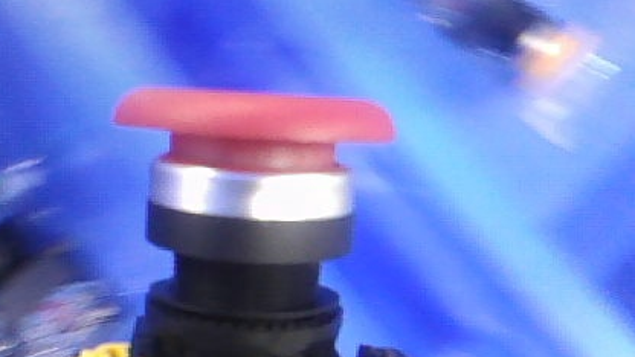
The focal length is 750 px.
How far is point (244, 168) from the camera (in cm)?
10.0
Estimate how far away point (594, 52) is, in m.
0.398
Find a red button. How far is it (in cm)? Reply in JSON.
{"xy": [223, 128], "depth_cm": 9.7}
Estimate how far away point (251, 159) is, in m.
0.100
